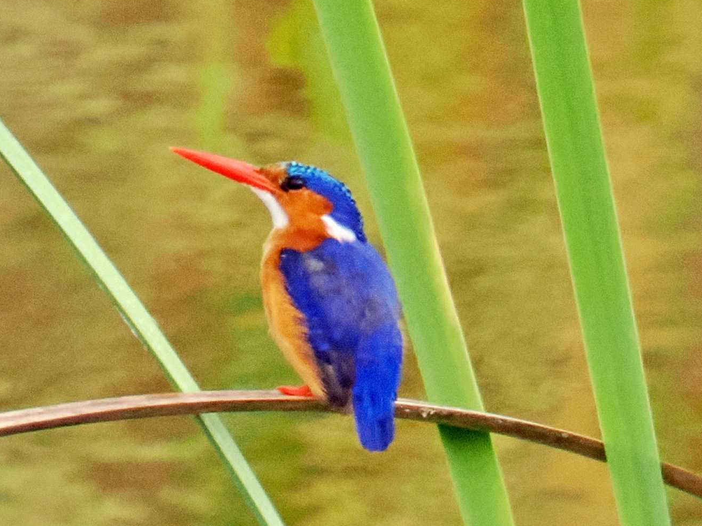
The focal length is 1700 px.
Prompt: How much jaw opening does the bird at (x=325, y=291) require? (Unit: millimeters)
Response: 39mm

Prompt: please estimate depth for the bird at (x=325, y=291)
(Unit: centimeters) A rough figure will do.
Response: 50cm

